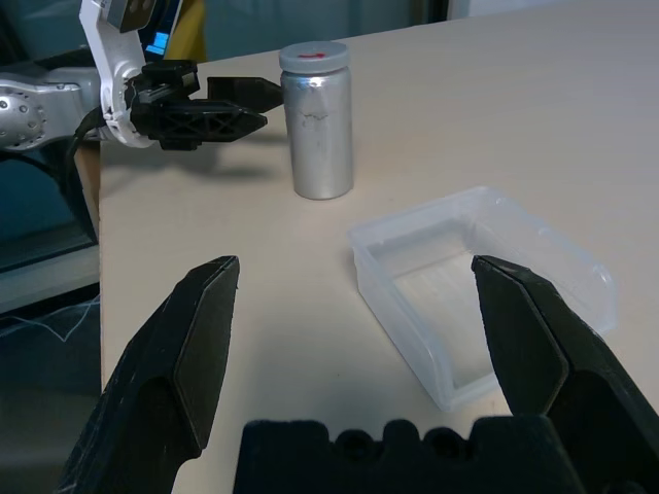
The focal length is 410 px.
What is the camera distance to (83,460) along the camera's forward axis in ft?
0.204

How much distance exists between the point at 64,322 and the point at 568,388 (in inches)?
60.42

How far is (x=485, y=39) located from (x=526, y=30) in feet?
0.333

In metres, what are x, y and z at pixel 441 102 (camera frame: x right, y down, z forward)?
(0.150, -0.181, 0.508)

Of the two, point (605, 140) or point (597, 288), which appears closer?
point (597, 288)

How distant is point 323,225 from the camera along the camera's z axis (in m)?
0.324

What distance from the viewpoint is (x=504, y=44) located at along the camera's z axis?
0.696 meters

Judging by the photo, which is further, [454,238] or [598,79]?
[598,79]

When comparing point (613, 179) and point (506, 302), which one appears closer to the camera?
point (506, 302)

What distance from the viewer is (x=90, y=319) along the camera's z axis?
132.5cm

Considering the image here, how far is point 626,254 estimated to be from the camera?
266 millimetres

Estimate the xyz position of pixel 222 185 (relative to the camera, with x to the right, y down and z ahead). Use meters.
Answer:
(-0.094, -0.058, 0.390)

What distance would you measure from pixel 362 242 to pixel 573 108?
374 millimetres

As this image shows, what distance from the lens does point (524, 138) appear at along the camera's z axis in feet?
1.347

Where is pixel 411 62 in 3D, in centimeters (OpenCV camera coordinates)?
(14.5, -29.6, 65.0)

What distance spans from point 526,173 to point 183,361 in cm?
35.8

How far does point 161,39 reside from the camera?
0.699 m

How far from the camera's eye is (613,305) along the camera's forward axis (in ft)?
0.737

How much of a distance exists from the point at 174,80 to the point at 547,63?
0.543 metres

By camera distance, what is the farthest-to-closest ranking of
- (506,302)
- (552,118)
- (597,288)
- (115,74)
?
(552,118), (115,74), (597,288), (506,302)

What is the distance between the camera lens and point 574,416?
7.9cm

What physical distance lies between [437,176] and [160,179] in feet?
0.887

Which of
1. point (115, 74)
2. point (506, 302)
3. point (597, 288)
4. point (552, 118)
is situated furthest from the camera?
point (552, 118)
